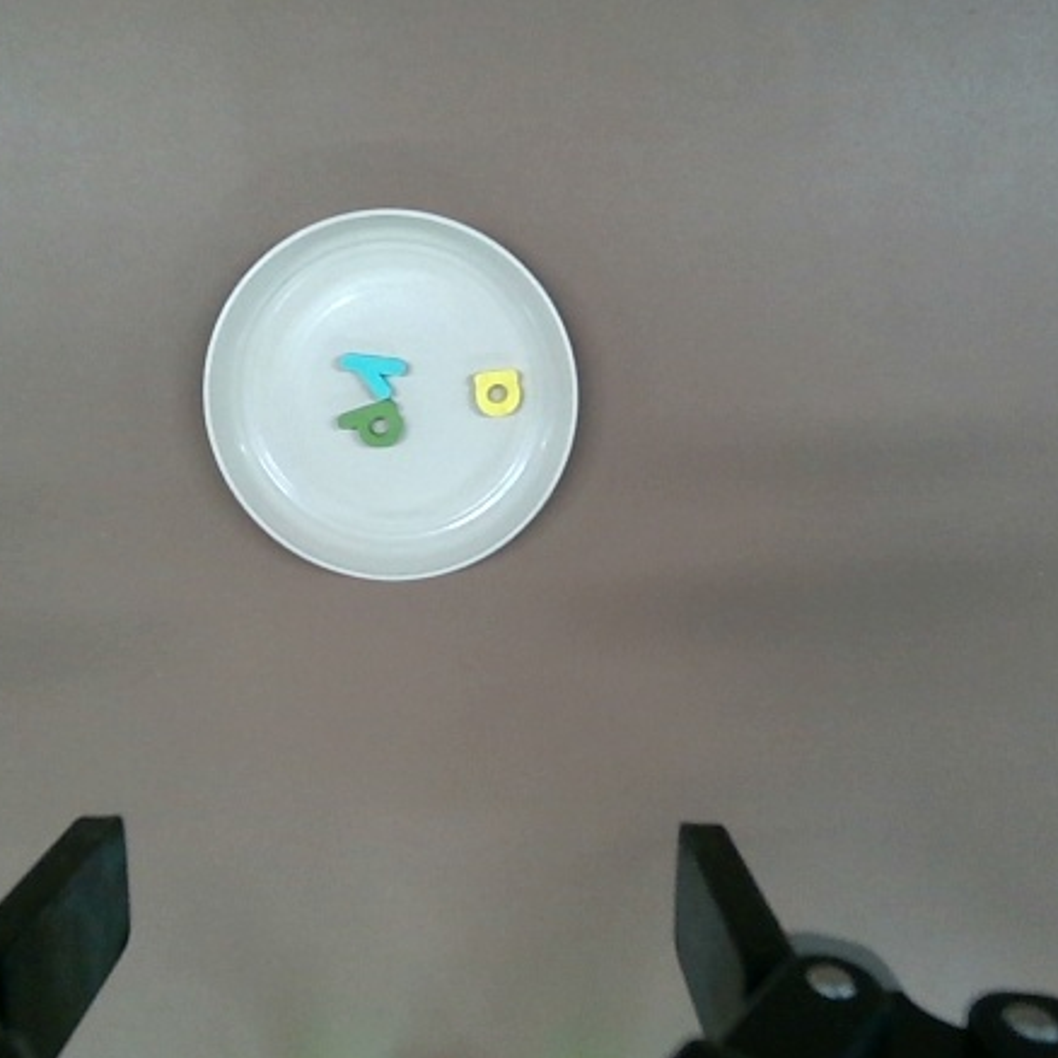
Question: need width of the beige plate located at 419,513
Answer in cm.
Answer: 19.8

